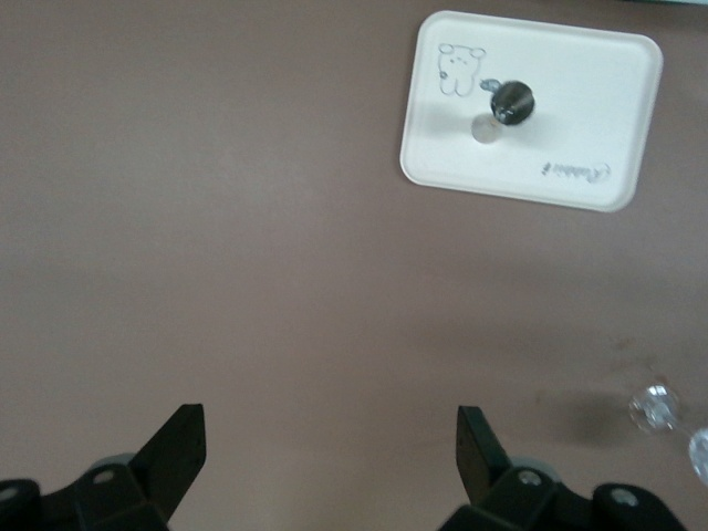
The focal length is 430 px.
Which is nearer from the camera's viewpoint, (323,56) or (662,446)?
(323,56)

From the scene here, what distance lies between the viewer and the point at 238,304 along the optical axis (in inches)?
24.08

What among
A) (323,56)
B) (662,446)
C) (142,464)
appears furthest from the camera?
(662,446)

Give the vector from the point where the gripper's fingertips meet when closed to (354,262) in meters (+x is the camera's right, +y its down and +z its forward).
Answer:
(0.006, -0.073, 0.432)

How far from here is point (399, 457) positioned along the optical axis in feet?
2.057

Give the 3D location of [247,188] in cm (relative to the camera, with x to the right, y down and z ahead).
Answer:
(-15.2, -11.3, 59.1)

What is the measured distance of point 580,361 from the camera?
0.596 metres

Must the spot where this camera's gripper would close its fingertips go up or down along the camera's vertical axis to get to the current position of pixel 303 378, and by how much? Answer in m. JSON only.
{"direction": "down", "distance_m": 0.095}

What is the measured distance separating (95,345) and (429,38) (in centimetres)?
64.0

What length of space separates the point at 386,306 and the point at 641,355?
0.360 meters

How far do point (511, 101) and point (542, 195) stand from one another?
0.157 m

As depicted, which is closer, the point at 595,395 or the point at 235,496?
the point at 595,395

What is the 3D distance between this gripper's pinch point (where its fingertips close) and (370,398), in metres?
0.472

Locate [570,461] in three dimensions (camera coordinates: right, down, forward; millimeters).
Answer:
(307, 277, 614)

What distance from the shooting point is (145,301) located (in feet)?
2.028

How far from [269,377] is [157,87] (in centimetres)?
43.2

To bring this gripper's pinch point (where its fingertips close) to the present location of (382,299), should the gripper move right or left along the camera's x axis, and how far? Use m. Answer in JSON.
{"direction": "right", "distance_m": 0.045}

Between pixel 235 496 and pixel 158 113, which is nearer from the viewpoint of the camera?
pixel 158 113

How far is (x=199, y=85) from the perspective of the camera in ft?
1.895

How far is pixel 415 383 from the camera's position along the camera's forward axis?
0.612 metres

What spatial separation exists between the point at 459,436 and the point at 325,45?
54.9cm

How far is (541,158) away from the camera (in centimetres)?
56.5

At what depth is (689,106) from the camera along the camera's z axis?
548 mm

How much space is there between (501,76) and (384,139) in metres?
0.172

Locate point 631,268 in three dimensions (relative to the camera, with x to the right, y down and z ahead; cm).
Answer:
(37.1, -0.3, 57.7)

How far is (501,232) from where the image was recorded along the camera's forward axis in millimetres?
580

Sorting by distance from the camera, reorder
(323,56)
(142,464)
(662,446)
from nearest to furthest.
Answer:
(142,464), (323,56), (662,446)
